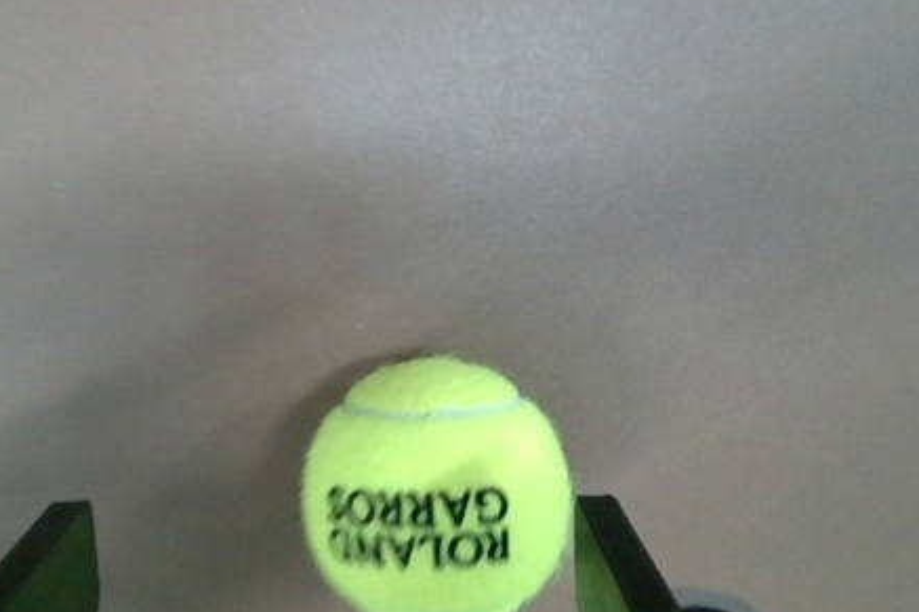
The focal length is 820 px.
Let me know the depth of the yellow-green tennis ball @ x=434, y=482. around 19.4cm
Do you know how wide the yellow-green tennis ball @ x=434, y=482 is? around 6.6cm
